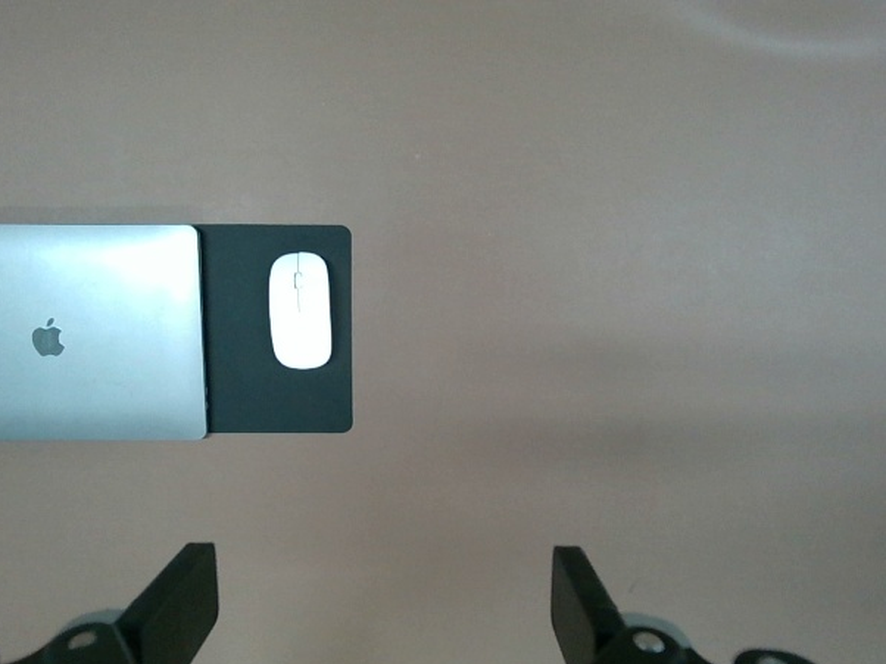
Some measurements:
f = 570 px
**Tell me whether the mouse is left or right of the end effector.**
Left.

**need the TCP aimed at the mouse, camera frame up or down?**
Up.

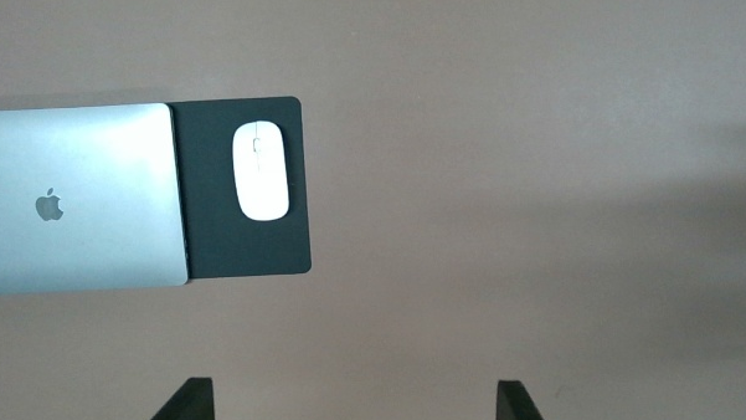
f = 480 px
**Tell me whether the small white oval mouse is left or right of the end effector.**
Left.

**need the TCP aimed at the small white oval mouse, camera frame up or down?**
Up.

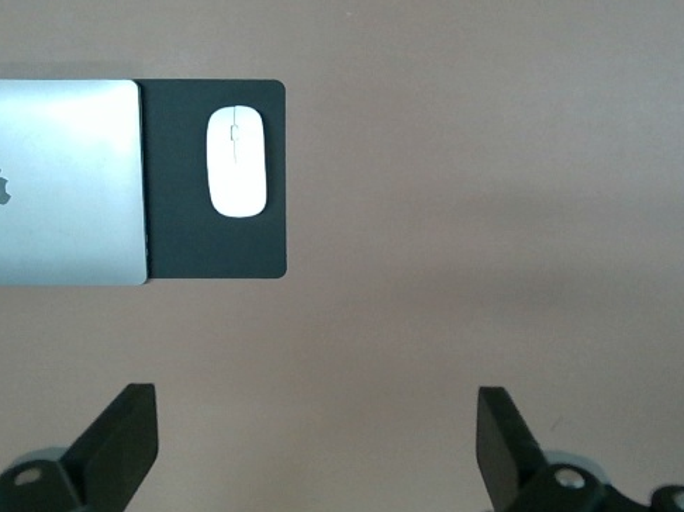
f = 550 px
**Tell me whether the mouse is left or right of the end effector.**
Left.

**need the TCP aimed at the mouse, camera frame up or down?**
Up.

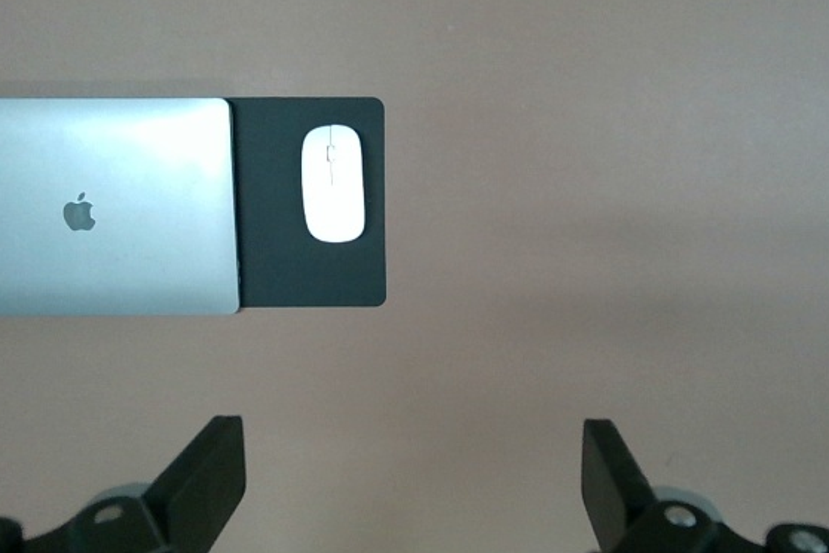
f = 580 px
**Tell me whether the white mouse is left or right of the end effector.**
Left.

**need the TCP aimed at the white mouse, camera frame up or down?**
Up.

